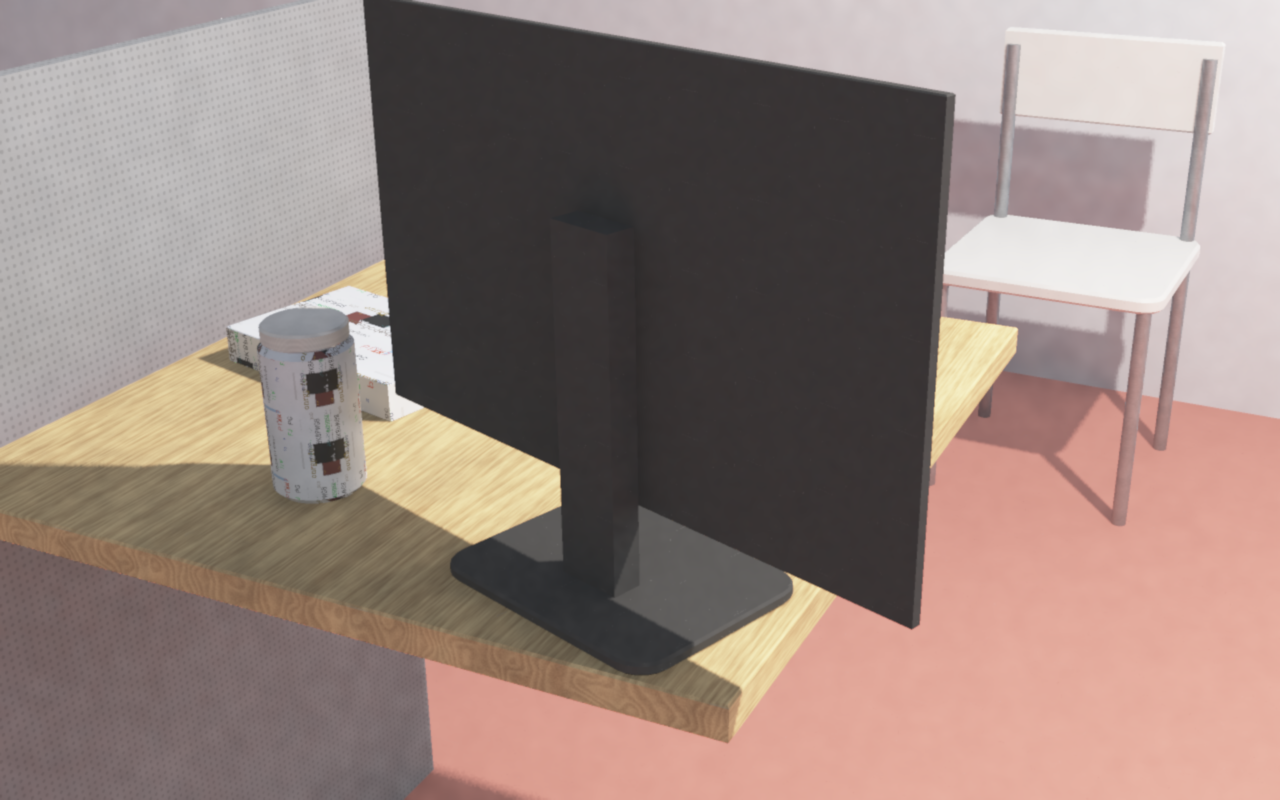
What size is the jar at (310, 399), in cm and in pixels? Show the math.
Physical span ≈ 15.9 cm
Edge pixels: (302, 307), (320, 502)
Apparent span = √((320 − 302)² + (502 − 307)²) = 196 px
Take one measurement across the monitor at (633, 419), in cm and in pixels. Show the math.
Physical span ≈ 40.8 cm
Edge pixels: (617, 669), (659, 43)
Apparent span = √((659 − 617)² + (669 − 43)²) = 627 px
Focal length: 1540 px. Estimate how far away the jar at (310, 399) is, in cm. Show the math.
Depth = focal length × physical span / apparent span = 1540 × 15.9 / 196 = 124.9 cm
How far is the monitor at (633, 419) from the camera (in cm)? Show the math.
Depth = focal length × physical span / apparent span = 1540 × 40.8 / 627 = 100.2 cm
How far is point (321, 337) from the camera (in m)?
1.21
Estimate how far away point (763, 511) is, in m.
1.00
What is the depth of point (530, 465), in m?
1.33
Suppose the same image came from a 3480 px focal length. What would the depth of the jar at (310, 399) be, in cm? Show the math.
Depth = focal length × physical span / apparent span = 3480 × 15.9 / 196 = 282.3 cm
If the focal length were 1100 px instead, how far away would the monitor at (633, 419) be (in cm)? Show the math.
Depth = focal length × physical span / apparent span = 1100 × 40.8 / 627 = 71.6 cm
